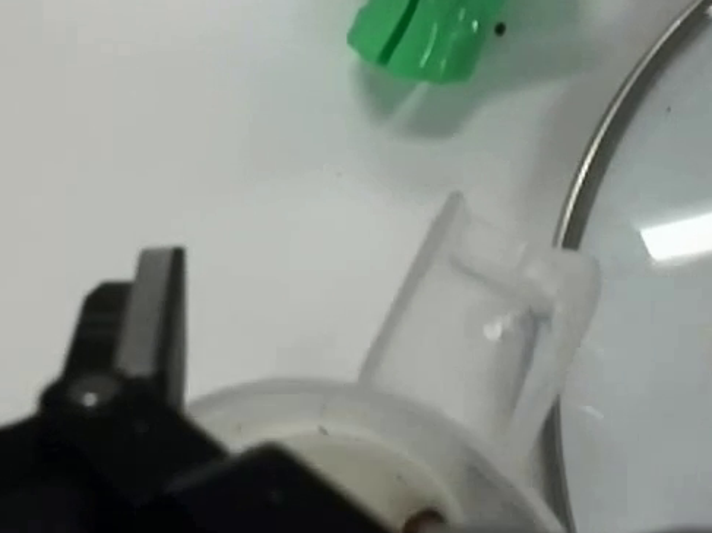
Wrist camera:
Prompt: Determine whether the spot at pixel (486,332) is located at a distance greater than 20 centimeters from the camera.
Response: yes

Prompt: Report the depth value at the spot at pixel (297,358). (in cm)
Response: about 25.9 centimeters

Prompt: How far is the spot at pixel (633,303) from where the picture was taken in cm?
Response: about 25.4 centimeters

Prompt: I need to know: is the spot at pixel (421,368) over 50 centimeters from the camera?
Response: no

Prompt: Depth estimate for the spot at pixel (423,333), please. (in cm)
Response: about 25.8 centimeters

